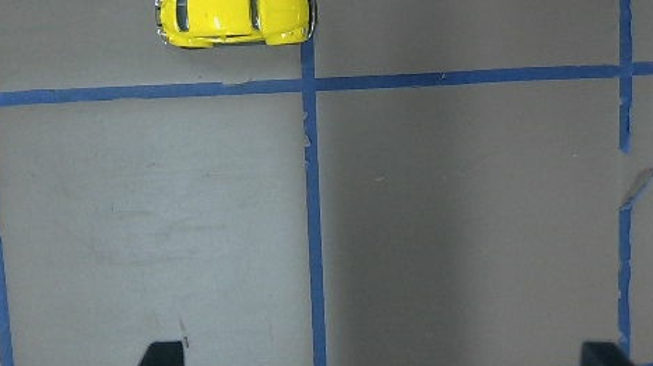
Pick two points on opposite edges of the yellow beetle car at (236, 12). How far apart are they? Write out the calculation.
True size ≈ 11.3 cm
Edges: (155, 16), (315, 9)
Size in the image = sqrt((315 - 155)^2 + (16 - 9)^2) = 160 px
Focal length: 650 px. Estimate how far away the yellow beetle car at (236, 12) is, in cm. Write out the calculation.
Distance = focal length * true size / size in the image = 650 * 11.3 / 160 = 45.9 cm
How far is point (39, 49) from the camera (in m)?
0.474
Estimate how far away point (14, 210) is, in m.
0.485
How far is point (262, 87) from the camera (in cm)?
48.3
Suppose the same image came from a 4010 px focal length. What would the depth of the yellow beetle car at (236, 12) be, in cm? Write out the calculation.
Distance = focal length * true size / size in the image = 4010 * 11.3 / 160 = 283.2 cm
